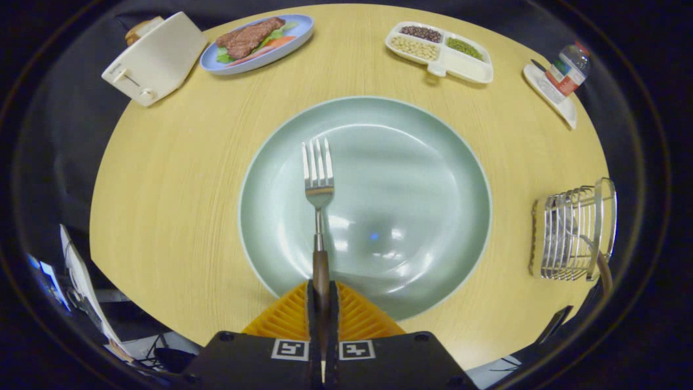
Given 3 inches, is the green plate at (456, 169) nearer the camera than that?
No.

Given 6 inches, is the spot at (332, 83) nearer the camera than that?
No.

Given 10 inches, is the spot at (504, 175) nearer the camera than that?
Yes.

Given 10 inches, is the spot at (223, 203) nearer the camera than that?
Yes.

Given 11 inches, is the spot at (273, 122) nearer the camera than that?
Yes.

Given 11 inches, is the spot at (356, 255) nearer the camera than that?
Yes.

